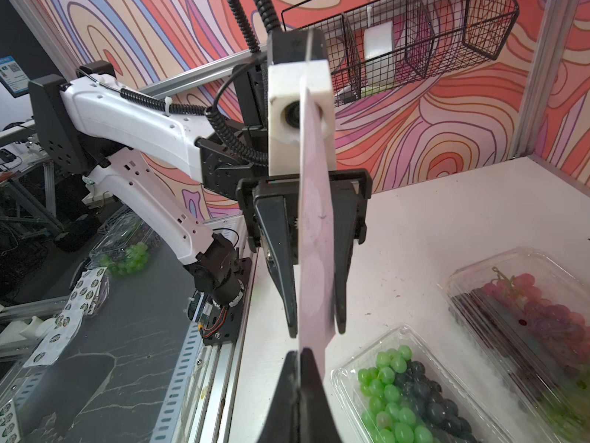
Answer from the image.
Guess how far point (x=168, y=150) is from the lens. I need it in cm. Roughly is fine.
Its depth is about 30 cm.
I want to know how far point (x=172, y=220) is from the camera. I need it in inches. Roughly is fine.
The camera is 16 in from point (x=172, y=220).
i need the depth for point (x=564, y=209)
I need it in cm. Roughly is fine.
That's 48 cm.
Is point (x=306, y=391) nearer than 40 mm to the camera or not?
No
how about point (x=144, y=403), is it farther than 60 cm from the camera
No
